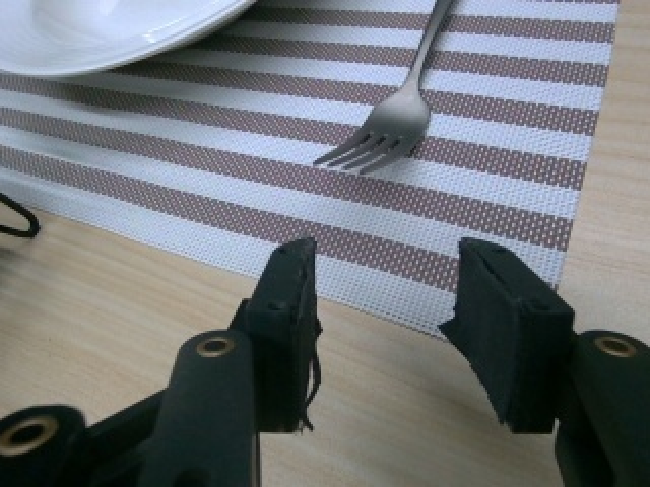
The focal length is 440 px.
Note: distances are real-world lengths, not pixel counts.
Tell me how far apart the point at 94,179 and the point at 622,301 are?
0.21 meters

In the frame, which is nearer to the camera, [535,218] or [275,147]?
[535,218]

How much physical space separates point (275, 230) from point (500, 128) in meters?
0.09

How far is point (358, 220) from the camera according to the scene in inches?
6.07

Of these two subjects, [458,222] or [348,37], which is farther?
[348,37]

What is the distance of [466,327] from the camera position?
0.09 m

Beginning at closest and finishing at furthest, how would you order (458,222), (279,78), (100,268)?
(458,222), (100,268), (279,78)

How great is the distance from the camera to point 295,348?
7.3 centimetres

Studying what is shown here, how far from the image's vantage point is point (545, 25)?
0.566ft

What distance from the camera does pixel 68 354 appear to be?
0.532 feet

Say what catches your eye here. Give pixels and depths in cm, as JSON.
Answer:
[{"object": "fork", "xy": [397, 112], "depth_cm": 16.8}]

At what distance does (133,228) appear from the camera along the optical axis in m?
0.18

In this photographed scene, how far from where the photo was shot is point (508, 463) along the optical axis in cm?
10.9

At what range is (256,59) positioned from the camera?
0.21 meters

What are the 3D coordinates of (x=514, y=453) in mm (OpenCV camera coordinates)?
(48, 54, 110)

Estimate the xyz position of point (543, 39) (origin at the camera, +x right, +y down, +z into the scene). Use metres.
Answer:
(0.086, -0.081, 0.169)

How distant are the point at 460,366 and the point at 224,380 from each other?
82 millimetres

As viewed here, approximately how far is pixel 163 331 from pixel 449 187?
11.1 centimetres
